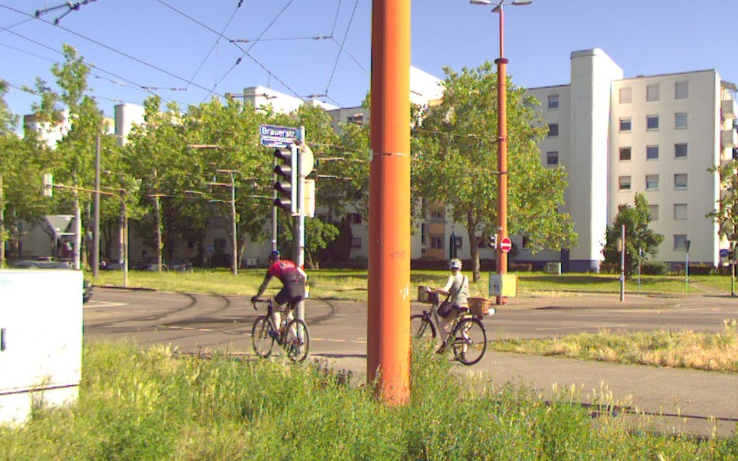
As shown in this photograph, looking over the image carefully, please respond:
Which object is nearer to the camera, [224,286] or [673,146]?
[224,286]

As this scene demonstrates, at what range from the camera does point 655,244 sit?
69494 mm

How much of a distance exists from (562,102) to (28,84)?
162 ft

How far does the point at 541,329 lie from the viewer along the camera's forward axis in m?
16.1

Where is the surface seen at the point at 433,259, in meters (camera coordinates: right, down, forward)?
(6.76, 2.85, 76.90)

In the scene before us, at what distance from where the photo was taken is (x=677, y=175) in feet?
226

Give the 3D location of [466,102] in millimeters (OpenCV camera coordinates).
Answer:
(7311, -9073, 55285)

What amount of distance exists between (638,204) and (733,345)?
167 feet

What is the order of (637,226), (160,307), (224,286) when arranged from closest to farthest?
(160,307) → (224,286) → (637,226)

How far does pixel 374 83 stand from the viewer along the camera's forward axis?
7690 mm

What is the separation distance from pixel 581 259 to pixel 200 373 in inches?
2561

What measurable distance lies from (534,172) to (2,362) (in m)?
49.6

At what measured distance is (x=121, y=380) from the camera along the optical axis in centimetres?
778

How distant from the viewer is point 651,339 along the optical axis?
39.6 feet

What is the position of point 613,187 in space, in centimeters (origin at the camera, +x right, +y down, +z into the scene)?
(2410, -405, 7192)

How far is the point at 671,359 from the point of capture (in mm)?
11294

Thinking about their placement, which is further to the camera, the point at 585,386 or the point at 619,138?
the point at 619,138

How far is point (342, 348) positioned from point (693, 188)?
207 ft

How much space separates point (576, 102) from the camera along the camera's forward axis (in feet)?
230

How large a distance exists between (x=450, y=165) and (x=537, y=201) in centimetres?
717

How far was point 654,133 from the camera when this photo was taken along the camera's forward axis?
70.1 meters

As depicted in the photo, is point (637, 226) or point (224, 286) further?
point (637, 226)

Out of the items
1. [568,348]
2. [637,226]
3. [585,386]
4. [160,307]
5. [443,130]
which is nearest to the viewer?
[585,386]
